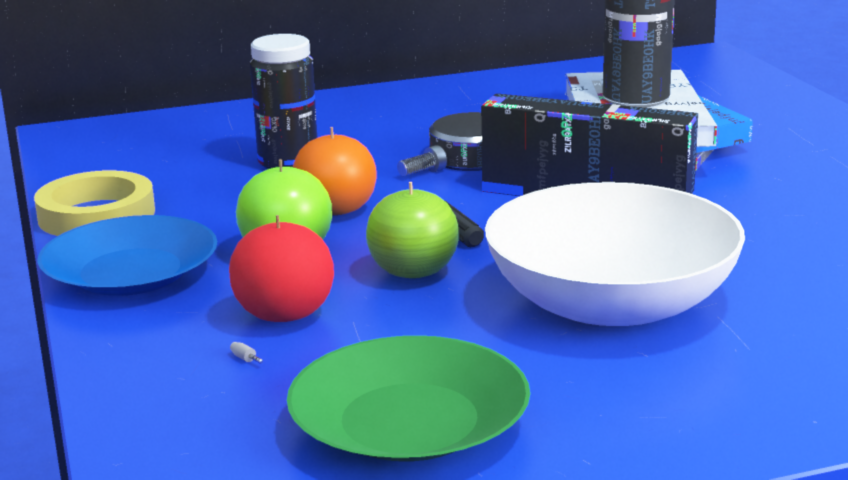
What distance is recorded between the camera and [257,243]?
1.052 metres

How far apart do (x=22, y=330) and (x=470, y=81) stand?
1.800m

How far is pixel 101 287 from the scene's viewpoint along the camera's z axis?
1.103 metres

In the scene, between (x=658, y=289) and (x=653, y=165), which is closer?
(x=658, y=289)

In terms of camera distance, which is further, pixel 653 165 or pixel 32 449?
pixel 32 449

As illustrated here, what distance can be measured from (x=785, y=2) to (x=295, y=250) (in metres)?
4.888

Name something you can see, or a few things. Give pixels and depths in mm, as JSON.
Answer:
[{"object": "bowl", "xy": [614, 250], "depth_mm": 1157}]

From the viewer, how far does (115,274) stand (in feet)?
3.819

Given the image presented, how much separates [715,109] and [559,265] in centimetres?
36.0

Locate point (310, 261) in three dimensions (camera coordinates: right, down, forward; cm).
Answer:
(-8.5, 1.6, 105.0)

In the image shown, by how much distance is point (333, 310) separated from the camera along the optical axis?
1.100 meters

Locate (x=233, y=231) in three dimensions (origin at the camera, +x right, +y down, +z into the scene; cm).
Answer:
(-17.0, -0.8, 125.1)

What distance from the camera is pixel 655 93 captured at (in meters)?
1.352

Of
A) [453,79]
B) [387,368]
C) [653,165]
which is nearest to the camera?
[387,368]

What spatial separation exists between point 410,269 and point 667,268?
20.7 cm

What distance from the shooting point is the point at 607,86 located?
4.482 ft

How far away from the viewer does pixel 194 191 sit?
1343mm

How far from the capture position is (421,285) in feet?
3.732
